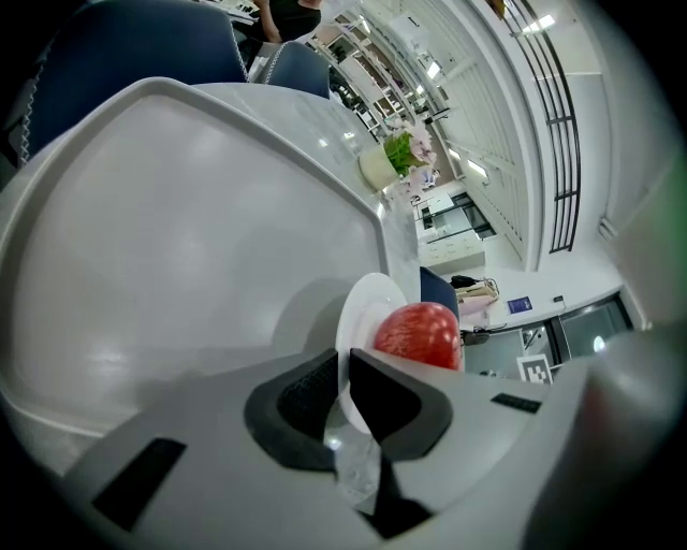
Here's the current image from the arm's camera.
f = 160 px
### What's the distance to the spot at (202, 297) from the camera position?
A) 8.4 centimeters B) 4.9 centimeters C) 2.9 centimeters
A

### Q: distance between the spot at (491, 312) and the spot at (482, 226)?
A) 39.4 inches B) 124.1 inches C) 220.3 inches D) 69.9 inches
B

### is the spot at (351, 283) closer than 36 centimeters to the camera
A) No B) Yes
B

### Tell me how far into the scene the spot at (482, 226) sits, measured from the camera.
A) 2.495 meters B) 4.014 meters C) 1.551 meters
B

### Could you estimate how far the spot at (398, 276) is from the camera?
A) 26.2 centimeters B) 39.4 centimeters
B

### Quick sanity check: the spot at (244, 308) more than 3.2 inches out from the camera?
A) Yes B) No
A

